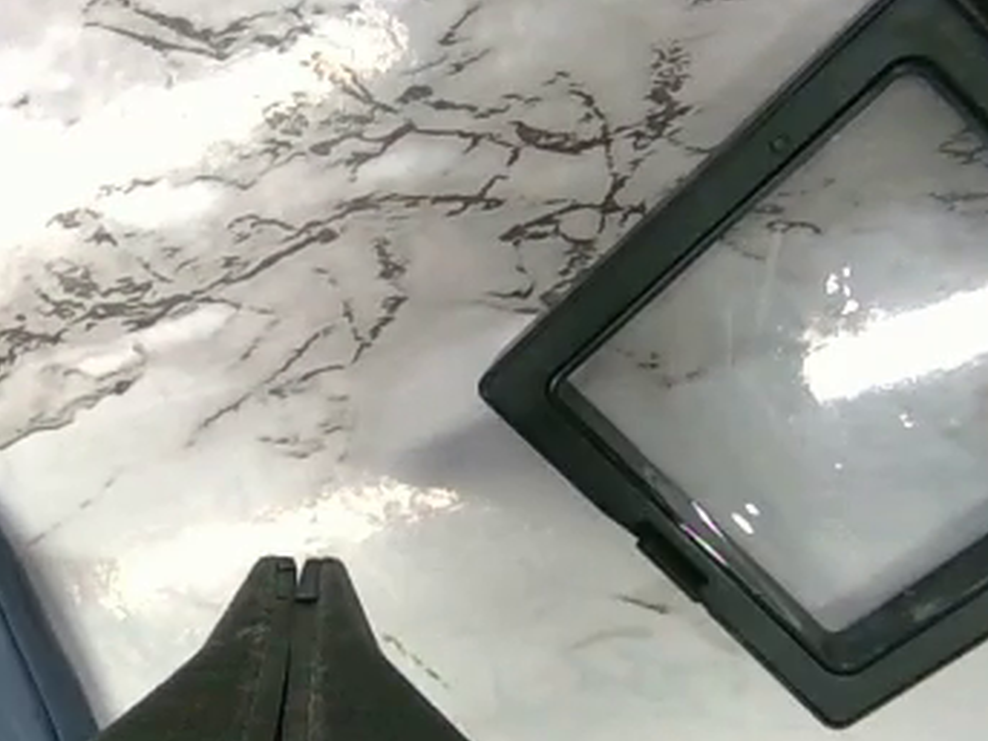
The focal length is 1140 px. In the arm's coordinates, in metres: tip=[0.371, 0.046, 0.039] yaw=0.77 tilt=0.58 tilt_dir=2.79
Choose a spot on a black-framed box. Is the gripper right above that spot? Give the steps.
Black-framed box: at (926, 350)
Going straight down, the gripper lands at: (352, 509)
Offset right in the image ≈ 0.075 m
Offset up in the image ≈ 0.030 m
Image right, in the arm's axes = (cos(yaw), sin(yaw)) = (cos(0.77), sin(0.77)) = (0.718, 0.696)
Image up, in the arm's axes = (-sin(yaw), cos(yaw)) = (-0.696, 0.718)
Move = offset right · image right + offset up · image up = 0.075 · (0.718, 0.696) + 0.030 · (-0.696, 0.718) = (0.033, 0.074) m
Target = tip + move = (0.371, 0.046) + (0.033, 0.074) = (0.404, 0.120) m
Distance to move = √(0.033² + 0.074²) = 0.081 m
Lined up (within 0.02 m)? 0.081 ≥ 0.02, so no
